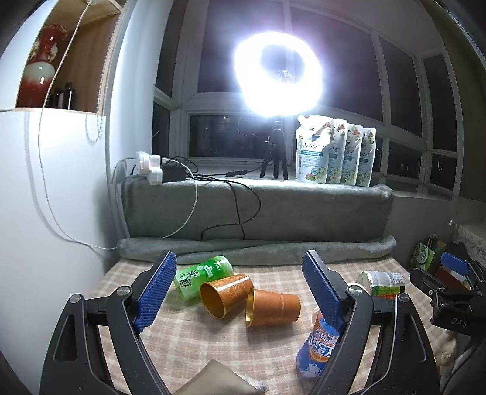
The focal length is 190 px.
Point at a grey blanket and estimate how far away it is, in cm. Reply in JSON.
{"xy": [242, 252], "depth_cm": 43.9}
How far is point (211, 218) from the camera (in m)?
0.457
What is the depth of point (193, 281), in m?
0.312
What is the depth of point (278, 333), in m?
0.253
